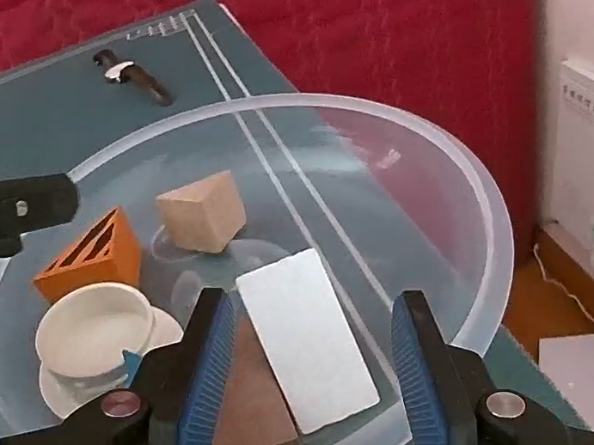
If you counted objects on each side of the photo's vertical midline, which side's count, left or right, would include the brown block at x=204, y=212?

left

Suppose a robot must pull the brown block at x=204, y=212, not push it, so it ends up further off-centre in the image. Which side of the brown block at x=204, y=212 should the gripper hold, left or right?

left

